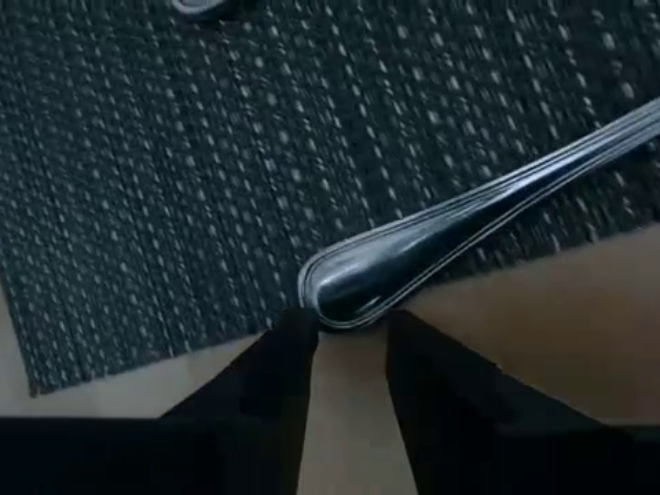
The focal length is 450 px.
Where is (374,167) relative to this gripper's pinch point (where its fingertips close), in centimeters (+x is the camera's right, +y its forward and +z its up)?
(0.6, 0.0, 3.9)

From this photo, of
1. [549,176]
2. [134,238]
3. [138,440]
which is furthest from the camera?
[134,238]

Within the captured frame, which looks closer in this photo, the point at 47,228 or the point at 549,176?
the point at 549,176

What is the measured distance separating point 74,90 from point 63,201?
3.8cm

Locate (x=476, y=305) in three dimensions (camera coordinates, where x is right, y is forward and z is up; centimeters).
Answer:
(3.3, 10.3, -1.3)

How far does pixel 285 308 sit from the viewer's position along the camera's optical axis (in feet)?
0.389

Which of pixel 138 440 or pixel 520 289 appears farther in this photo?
pixel 520 289

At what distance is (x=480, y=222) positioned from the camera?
0.101 meters

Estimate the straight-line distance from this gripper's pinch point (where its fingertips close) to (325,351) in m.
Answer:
0.012

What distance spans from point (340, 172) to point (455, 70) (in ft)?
0.115

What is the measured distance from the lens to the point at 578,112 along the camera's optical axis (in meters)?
0.094

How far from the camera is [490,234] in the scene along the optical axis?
0.100 m

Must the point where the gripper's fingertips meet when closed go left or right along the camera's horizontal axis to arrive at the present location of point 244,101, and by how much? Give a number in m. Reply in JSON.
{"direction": "left", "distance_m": 0.028}

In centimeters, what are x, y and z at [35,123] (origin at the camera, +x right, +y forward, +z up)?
(-10.6, 15.3, 4.5)

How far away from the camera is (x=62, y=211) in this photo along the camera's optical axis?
14.8 cm

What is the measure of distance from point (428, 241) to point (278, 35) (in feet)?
0.222

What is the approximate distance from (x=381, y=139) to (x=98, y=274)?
0.334ft

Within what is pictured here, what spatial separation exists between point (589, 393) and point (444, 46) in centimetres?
8.2

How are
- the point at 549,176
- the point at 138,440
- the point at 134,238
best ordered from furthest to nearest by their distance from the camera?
the point at 134,238 > the point at 549,176 > the point at 138,440

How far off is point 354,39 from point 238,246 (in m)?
0.062

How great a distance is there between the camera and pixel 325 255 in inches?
4.48

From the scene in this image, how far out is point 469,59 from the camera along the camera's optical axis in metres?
0.102

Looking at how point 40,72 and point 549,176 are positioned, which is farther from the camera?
point 40,72

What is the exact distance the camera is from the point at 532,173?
9.7 centimetres

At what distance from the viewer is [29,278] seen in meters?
0.155

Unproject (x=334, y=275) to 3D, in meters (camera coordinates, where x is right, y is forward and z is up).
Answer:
(0.001, 0.112, -0.007)

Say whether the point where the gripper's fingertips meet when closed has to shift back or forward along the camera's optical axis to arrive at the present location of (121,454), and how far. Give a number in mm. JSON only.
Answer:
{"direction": "back", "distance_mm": 77}
